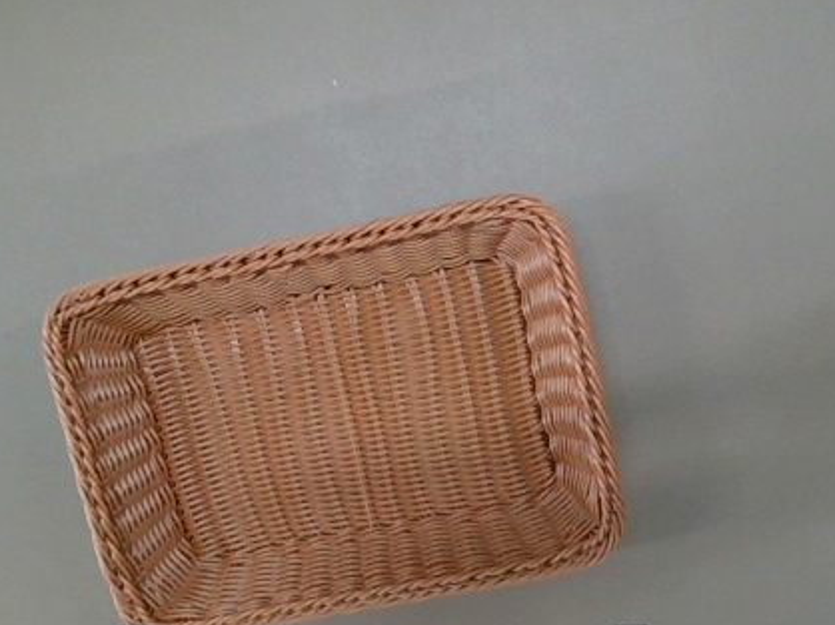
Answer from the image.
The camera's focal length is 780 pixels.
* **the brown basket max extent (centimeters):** 33.9
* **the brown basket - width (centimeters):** 24.0
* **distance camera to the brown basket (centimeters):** 54.8
